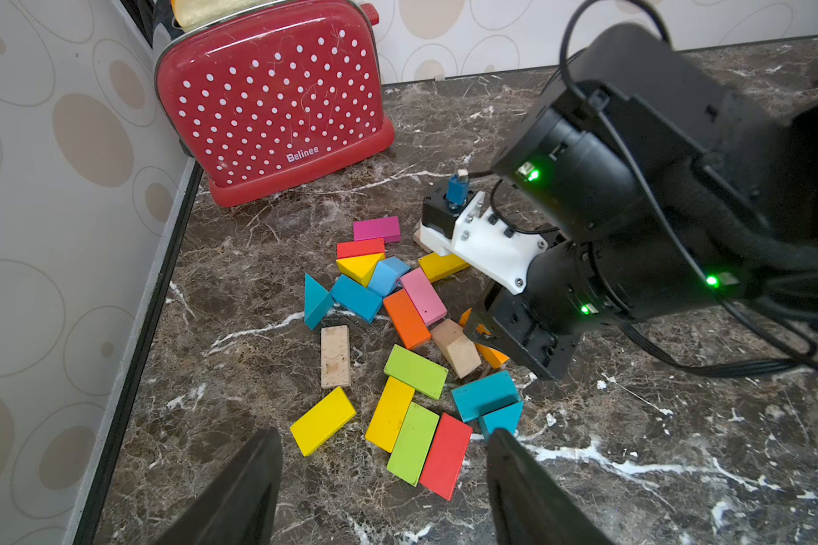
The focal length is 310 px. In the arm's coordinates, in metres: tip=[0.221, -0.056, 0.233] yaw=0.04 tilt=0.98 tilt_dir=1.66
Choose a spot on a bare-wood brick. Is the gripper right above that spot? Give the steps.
Bare-wood brick: pixel (335, 355)
Spot straight below the gripper: (398, 449)
Gap right in the image ≈ -0.065 m
Gap up in the image ≈ 0.084 m
Image right, in the arm's axes = (cos(yaw), sin(yaw)) = (cos(0.04), sin(0.04)) = (0.999, 0.040)
Image up, in the arm's axes = (-sin(yaw), cos(yaw)) = (-0.040, 0.999)
Move = gap right × image right + gap up × image up = -0.065 × (0.999, 0.040) + 0.084 × (-0.040, 0.999) = (-0.068, 0.081) m
Target = tip + move = (0.221, -0.056) + (-0.068, 0.081) = (0.153, 0.025) m
Length of the move = √((-0.068)² + 0.081²) = 0.106 m
Lined up (within 0.02 m)? 0.106 ≥ 0.02, so no
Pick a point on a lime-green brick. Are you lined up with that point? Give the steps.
Lime-green brick: pixel (412, 443)
Spot straight below the gripper: (398, 449)
Gap right in the image ≈ 0.013 m
Gap up in the image ≈ 0.004 m
Image right, in the arm's axes = (cos(yaw), sin(yaw)) = (cos(0.04), sin(0.04)) = (0.999, 0.040)
Image up, in the arm's axes = (-sin(yaw), cos(yaw)) = (-0.040, 0.999)
Move = gap right × image right + gap up × image up = 0.013 × (0.999, 0.040) + 0.004 × (-0.040, 0.999) = (0.013, 0.005) m
Target = tip + move = (0.221, -0.056) + (0.013, 0.005) = (0.234, -0.051) m
Length of the move = √(0.013² + 0.005²) = 0.014 m
Lined up (within 0.02 m)? 0.014 < 0.02, so yes
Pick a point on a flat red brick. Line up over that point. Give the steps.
Flat red brick: pixel (445, 455)
Spot straight below the gripper: (398, 449)
Gap right in the image ≈ 0.042 m
Gap up in the image ≈ -0.005 m
Image right, in the arm's axes = (cos(yaw), sin(yaw)) = (cos(0.04), sin(0.04)) = (0.999, 0.040)
Image up, in the arm's axes = (-sin(yaw), cos(yaw)) = (-0.040, 0.999)
Move = gap right × image right + gap up × image up = 0.042 × (0.999, 0.040) + (-0.005) × (-0.040, 0.999) = (0.042, -0.003) m
Target = tip + move = (0.221, -0.056) + (0.042, -0.003) = (0.263, -0.059) m
Length of the move = √(0.042² + (-0.003)²) = 0.042 m
Already lined up (within 0.02 m)? 0.042 ≥ 0.02, so no
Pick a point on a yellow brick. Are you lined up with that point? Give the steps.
Yellow brick: pixel (388, 412)
Spot straight below the gripper: (398, 449)
Gap right in the image ≈ -0.009 m
Gap up in the image ≈ 0.030 m
Image right, in the arm's axes = (cos(yaw), sin(yaw)) = (cos(0.04), sin(0.04)) = (0.999, 0.040)
Image up, in the arm's axes = (-sin(yaw), cos(yaw)) = (-0.040, 0.999)
Move = gap right × image right + gap up × image up = -0.009 × (0.999, 0.040) + 0.030 × (-0.040, 0.999) = (-0.010, 0.030) m
Target = tip + move = (0.221, -0.056) + (-0.010, 0.030) = (0.211, -0.026) m
Length of the move = √((-0.010)² + 0.030²) = 0.032 m
Lined up (within 0.02 m)? 0.032 ≥ 0.02, so no
